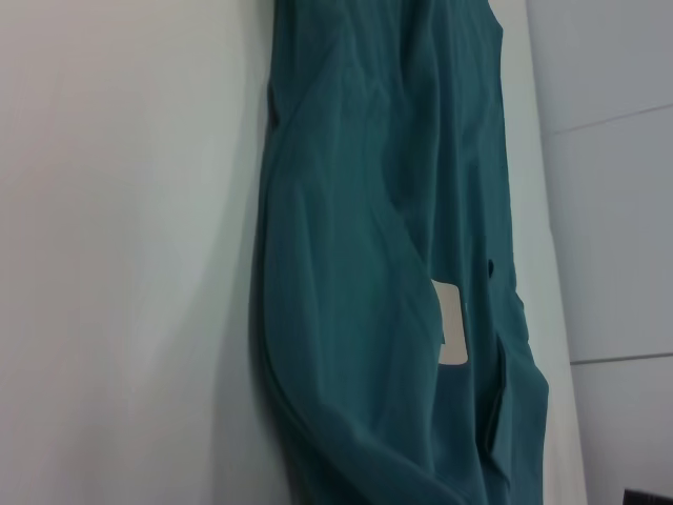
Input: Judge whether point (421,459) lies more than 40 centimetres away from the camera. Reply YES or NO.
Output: NO
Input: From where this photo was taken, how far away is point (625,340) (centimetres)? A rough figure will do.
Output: 92 centimetres or so.
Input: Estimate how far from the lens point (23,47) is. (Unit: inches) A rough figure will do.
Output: I'd estimate 6 inches.
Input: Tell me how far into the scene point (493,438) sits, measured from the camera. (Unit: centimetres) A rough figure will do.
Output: 41 centimetres from the camera.
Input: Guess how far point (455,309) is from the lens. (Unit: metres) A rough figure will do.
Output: 0.39 metres or so.
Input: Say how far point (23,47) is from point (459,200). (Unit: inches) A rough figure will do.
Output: Somewhere around 13 inches.
